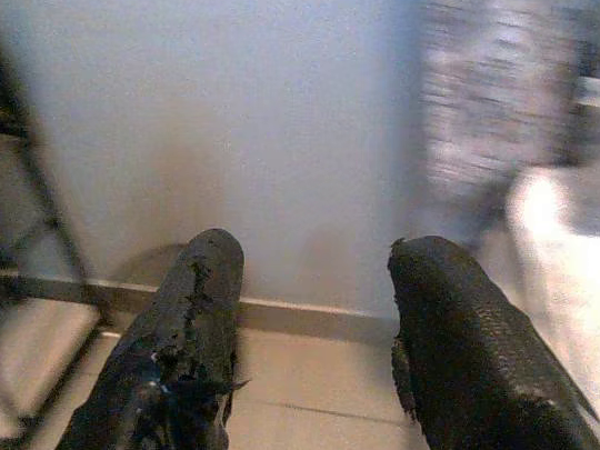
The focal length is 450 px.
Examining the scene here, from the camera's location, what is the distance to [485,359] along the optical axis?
0.207 feet

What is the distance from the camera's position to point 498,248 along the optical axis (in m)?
0.524

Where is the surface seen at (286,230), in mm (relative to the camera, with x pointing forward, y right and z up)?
(826, -27, -10)

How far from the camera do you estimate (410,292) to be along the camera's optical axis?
0.085 metres

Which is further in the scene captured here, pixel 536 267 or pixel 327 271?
pixel 327 271

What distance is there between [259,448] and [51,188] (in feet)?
2.063

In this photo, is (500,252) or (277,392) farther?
(277,392)

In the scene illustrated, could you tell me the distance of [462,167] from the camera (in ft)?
1.591

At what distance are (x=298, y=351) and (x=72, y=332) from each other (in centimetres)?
48.6

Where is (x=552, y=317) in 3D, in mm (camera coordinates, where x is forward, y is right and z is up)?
(396, 217, -79)

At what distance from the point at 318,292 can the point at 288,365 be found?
0.175 metres

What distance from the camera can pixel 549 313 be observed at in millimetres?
402

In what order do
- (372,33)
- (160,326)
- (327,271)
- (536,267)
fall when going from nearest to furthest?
(160,326)
(536,267)
(372,33)
(327,271)

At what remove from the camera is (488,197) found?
1.638 ft

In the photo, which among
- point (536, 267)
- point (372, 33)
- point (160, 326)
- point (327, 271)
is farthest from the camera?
point (327, 271)

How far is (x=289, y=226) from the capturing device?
818mm

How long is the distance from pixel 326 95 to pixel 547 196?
33.4 cm

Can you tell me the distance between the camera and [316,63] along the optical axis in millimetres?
634

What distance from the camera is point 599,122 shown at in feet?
1.272

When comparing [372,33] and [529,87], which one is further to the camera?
[372,33]

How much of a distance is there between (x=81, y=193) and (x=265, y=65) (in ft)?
1.496

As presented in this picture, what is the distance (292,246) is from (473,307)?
777mm

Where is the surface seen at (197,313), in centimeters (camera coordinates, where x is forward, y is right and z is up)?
(6.8, -1.6, -1.3)
